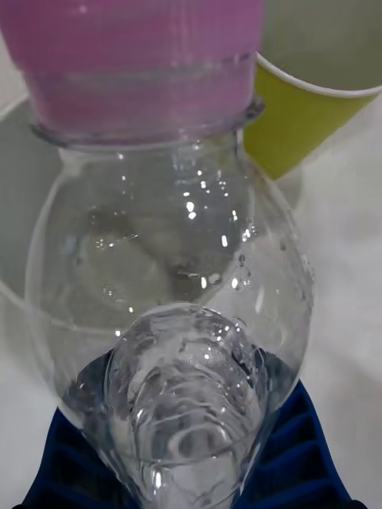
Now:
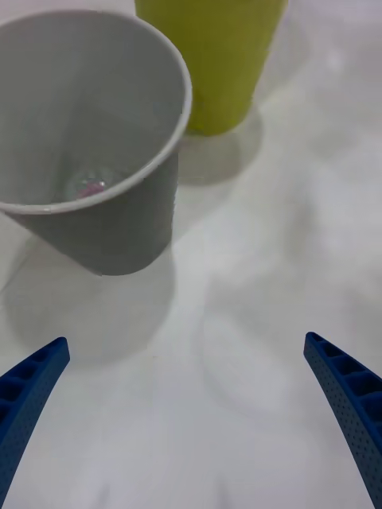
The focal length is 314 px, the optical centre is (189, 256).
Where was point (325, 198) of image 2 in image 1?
[340, 290]
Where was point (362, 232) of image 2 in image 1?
[363, 335]
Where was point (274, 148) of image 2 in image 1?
[310, 222]
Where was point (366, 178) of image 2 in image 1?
out of view
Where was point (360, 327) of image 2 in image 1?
[329, 425]
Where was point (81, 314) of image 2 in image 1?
[79, 342]
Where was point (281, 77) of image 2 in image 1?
[341, 144]
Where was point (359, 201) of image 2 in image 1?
[370, 303]
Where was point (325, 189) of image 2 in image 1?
[344, 281]
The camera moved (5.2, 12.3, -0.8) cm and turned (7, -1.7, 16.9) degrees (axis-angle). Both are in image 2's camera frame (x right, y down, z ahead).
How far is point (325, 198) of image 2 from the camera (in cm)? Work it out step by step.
Match in image 1: (340, 290)
Lens distortion: small
Corrected for the turn = (340, 290) rotated by (-7, 1.7, -16.9) degrees = (363, 281)
Parallax in y = 281 − 198 = 83 px
Pixels from centre = 281 − 256 = 25 px
Depth = (focal length × move down − pixels from centre × move ahead) ÷ parallax = (314 × 12.3 − 25 × (-0.8)) ÷ 83 = (3862.2 − (-20)) ÷ 83 = 3882.2 ÷ 83 = 46.8 cm
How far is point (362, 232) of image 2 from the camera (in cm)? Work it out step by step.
Match in image 1: (363, 335)
Lens distortion: small
Corrected for the turn = (363, 335) rotated by (-7, 1.7, -16.9) degrees = (403, 319)
Parallax in y = 319 − 232 = 87 px
Pixels from centre = 319 − 256 = 63 px
Depth = (focal length × move down − pixels from centre × move ahead) ÷ parallax = (314 × 12.3 − 63 × (-0.8)) ÷ 87 = (3862.2 − (-50.4)) ÷ 87 = 3912.6 ÷ 87 = 45.0 cm
